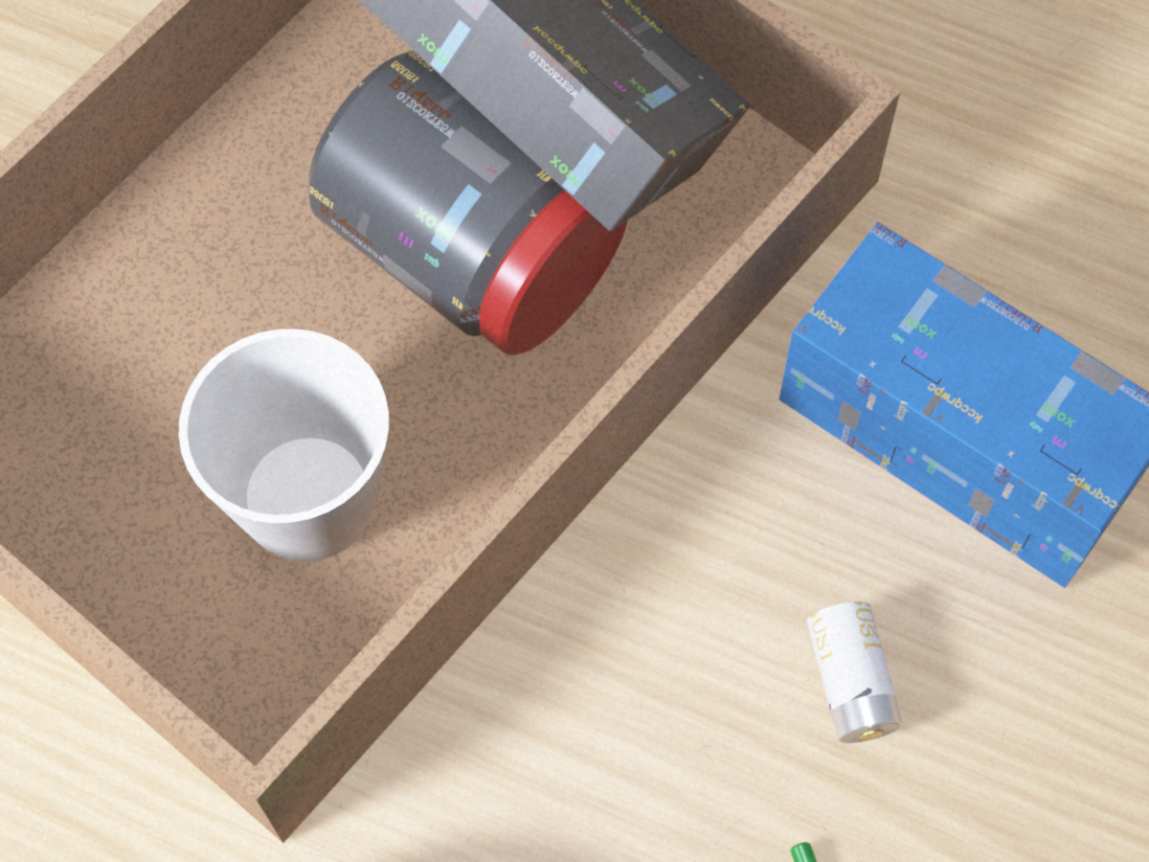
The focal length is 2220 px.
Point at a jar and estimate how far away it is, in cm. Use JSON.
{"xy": [456, 208], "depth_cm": 86.9}
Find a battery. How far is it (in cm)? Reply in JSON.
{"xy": [854, 672], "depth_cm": 85.8}
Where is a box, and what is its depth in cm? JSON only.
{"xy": [969, 402], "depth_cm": 85.4}
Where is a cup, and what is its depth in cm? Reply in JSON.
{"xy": [288, 441], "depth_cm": 91.6}
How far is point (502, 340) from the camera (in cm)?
88.7
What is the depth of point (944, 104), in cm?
98.3
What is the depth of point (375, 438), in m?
0.863
